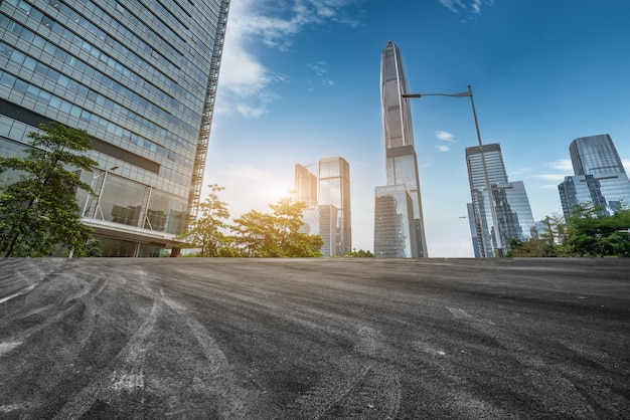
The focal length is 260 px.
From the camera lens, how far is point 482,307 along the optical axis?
376 centimetres

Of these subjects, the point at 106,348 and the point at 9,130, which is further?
the point at 9,130

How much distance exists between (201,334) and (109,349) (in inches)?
34.2

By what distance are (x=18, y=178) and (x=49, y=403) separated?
43067 mm

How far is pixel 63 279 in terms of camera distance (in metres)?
6.86

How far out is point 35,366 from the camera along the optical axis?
2.35m

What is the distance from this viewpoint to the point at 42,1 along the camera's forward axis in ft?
120

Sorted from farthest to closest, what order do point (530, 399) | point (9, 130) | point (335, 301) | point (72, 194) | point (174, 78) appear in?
point (174, 78) → point (9, 130) → point (72, 194) → point (335, 301) → point (530, 399)

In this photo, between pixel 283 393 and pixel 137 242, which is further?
pixel 137 242

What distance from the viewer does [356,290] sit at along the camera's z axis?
201 inches

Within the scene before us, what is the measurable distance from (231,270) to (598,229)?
135 ft

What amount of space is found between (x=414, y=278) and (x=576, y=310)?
2.92 m

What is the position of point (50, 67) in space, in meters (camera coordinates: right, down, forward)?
(-36.34, -19.59, 36.28)

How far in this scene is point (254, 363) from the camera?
2324 millimetres

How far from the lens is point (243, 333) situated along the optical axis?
305 centimetres

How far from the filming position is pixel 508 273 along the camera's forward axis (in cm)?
641

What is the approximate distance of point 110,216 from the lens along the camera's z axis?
38125mm

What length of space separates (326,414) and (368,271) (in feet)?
20.0

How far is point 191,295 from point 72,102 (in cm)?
4954

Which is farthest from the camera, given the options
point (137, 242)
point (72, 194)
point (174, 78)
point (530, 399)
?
point (174, 78)

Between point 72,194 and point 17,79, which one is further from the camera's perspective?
point 17,79

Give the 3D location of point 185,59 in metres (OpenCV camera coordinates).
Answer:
(-28.28, -32.91, 57.69)

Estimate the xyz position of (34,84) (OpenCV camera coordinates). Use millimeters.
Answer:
(-36496, -16315, 34344)
